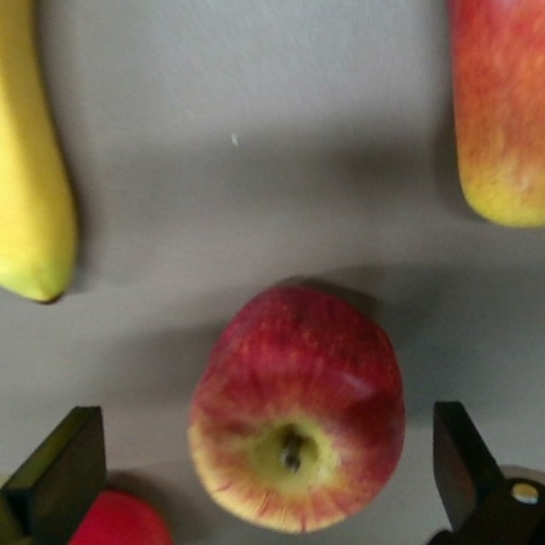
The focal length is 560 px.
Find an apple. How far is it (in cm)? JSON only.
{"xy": [296, 426], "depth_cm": 16.4}
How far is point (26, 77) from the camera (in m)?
0.18
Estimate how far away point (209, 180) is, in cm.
20.5
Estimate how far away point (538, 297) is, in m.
0.21
